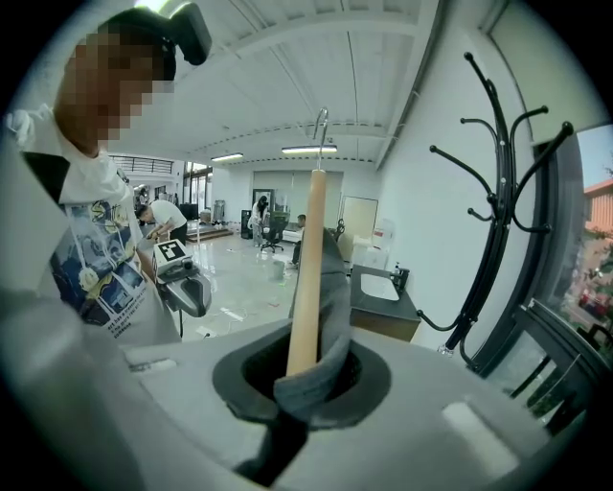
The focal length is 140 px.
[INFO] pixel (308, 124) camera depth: 2.19 meters
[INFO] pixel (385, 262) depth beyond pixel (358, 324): 1.07 meters
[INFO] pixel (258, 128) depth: 2.42 meters
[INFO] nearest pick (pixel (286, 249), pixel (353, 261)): pixel (353, 261)
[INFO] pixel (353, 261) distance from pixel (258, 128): 3.32 meters
